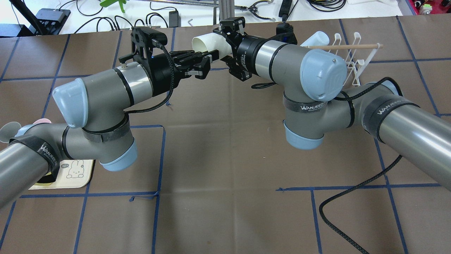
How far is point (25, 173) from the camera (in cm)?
39.5
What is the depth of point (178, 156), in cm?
84.2
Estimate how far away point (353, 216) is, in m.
0.74
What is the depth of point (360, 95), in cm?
45.5
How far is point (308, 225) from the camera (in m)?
0.73
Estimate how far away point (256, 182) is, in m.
0.79
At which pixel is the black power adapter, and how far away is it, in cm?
(174, 17), 121.7 cm
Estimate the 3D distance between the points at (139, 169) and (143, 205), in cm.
12.1
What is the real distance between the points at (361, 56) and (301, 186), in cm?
58.1
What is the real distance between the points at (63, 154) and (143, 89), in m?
0.20
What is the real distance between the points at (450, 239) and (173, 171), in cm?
84.1
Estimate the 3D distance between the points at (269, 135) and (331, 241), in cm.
37.0
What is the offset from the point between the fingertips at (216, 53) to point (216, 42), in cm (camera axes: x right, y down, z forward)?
0.2, -2.5, -0.6
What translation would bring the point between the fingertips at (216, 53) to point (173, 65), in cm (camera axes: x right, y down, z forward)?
-7.8, 5.1, -9.8
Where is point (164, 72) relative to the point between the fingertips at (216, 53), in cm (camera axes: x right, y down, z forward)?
-9.5, 6.9, -10.9
